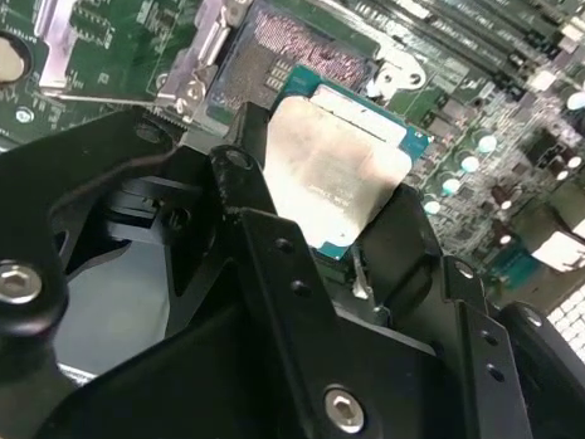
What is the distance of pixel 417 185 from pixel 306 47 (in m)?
0.09

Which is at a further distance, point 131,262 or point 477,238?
point 477,238

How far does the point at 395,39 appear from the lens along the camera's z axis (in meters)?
0.21

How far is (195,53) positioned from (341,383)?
6.59 inches

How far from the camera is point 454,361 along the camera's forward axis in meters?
0.09

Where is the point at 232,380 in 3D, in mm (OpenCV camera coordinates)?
(-8, 22, 71)

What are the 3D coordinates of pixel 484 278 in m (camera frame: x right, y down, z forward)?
(0.109, 0.033, 0.285)

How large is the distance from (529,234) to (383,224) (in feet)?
0.42

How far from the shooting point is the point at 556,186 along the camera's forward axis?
24.8cm

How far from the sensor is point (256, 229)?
8.9 centimetres

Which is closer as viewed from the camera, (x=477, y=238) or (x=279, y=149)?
(x=279, y=149)

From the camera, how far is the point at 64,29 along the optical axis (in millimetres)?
158

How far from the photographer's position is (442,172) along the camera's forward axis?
0.24m

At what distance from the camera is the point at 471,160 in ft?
0.76

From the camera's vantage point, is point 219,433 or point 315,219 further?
point 315,219

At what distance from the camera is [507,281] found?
0.910 feet

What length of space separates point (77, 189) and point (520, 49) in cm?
19.1

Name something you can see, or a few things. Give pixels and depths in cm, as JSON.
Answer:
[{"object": "open socket", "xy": [297, 49], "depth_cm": 20.7}, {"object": "cpu", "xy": [330, 174], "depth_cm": 14.9}]
